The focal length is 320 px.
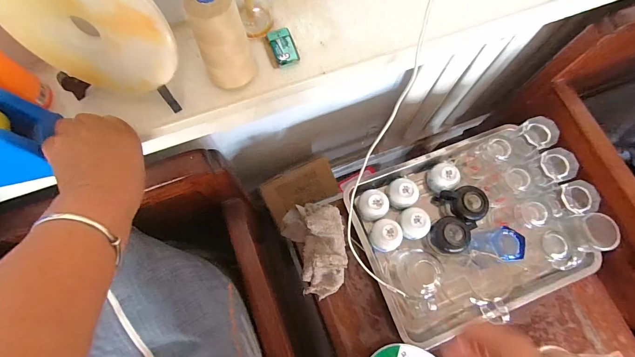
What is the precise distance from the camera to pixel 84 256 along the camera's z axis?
0.765ft

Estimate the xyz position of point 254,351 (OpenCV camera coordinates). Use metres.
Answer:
(-0.095, 0.261, 0.490)

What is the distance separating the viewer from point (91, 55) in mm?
312

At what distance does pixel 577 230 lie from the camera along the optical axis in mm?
616

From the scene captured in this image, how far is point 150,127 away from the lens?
36.7cm

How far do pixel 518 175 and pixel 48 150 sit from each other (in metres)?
0.70

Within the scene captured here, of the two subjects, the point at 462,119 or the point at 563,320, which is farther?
the point at 462,119

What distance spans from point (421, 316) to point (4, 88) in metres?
0.68

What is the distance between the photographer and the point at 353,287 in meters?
0.62

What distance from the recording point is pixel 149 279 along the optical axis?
41.9cm

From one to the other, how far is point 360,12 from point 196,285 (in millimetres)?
424

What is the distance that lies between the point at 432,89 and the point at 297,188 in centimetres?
39.3

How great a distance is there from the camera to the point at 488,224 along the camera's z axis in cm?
67.7

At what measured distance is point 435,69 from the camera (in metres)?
0.69

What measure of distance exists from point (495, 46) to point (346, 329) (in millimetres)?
645

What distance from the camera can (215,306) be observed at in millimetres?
450

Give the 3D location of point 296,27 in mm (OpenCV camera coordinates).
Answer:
(-27, -191, 410)

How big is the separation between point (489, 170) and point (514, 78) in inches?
13.51

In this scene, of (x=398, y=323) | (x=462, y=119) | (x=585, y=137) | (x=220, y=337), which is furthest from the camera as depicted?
(x=462, y=119)

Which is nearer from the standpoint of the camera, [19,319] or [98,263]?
[19,319]

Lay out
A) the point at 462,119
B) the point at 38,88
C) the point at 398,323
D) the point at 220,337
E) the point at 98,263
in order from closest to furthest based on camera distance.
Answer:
1. the point at 98,263
2. the point at 38,88
3. the point at 220,337
4. the point at 398,323
5. the point at 462,119

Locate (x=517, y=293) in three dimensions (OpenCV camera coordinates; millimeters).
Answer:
(394, 227, 640)

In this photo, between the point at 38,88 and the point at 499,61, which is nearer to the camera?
the point at 38,88
